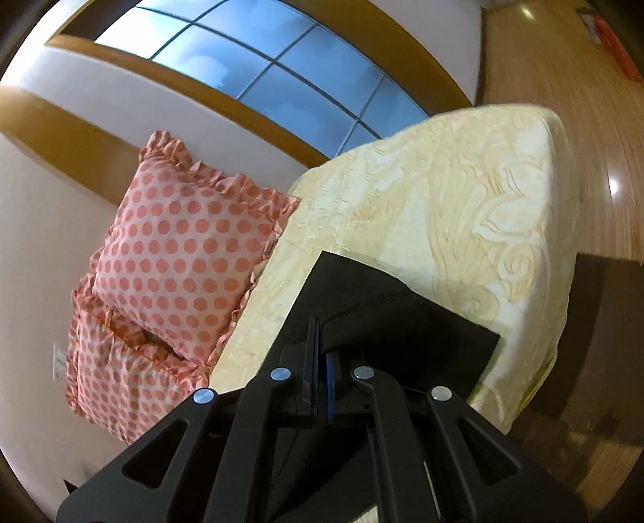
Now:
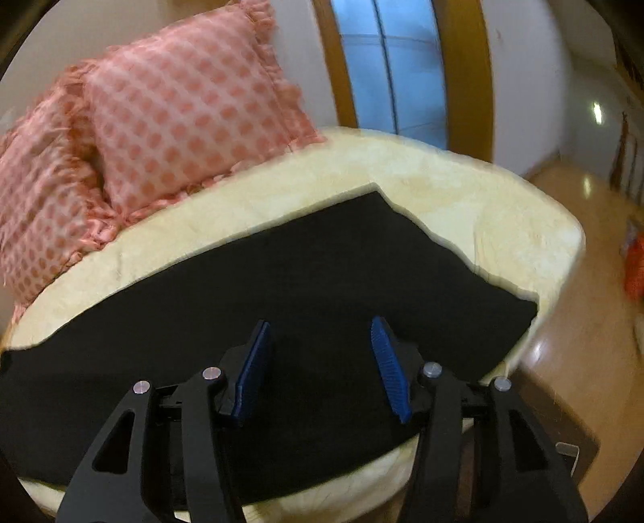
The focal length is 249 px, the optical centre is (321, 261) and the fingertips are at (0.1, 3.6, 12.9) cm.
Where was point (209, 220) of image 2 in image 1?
[255, 341]
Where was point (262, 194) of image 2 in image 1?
[276, 293]
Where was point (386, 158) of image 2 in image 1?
[340, 188]
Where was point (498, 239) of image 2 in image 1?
[450, 221]
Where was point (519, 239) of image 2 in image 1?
[474, 201]
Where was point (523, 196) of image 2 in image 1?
[463, 130]
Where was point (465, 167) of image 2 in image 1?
[400, 143]
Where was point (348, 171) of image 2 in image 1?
[319, 231]
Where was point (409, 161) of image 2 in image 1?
[357, 177]
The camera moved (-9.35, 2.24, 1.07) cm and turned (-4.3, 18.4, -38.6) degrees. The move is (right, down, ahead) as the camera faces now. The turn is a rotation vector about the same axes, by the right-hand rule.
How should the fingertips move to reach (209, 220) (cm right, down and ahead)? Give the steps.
Same point in image 1: (255, 341)
Lens distortion: small
With the camera's turn undone = (255, 341) rotated by (4.3, -18.4, 38.6) degrees = (128, 238)
Parallax in x = 128 - 209 = -81 px
Pixels from centre = 128 - 321 = -193 px
Depth = (focal length × move right - pixels from centre × move ahead) / parallax = (249 × (-9.35) - (-193) × 1.07) / (-81) = (-2328.15 - (-206.51)) / (-81) = -2121.64 / (-81) = 26.2 cm
Right of the camera ≈ -12.8 cm
Down from the camera ≈ -4.8 cm
Offset = (right, down, depth) - fingertips = (-12.8, -4.8, 26.2) - (0.1, 3.6, 12.9) = (-12.9, -8.4, 13.3) cm
Is that point where the fingertips would close? no
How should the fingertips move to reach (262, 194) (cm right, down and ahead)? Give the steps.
Same point in image 1: (276, 293)
Lens distortion: small
With the camera's turn undone = (276, 293) rotated by (4.3, -18.4, 38.6) degrees = (186, 211)
Parallax in x = 186 - 262 = -76 px
Pixels from centre = 186 - 321 = -135 px
Depth = (focal length × move right - pixels from centre × move ahead) / parallax = (249 × (-9.35) - (-135) × 1.07) / (-76) = (-2328.15 - (-144.45)) / (-76) = -2183.7 / (-76) = 28.7 cm
Right of the camera ≈ -7.2 cm
Down from the camera ≈ -8.2 cm
Offset = (right, down, depth) - fingertips = (-7.2, -8.2, 28.7) - (0.1, 3.6, 12.9) = (-7.3, -11.8, 15.8) cm
Is that point where the fingertips would close? no
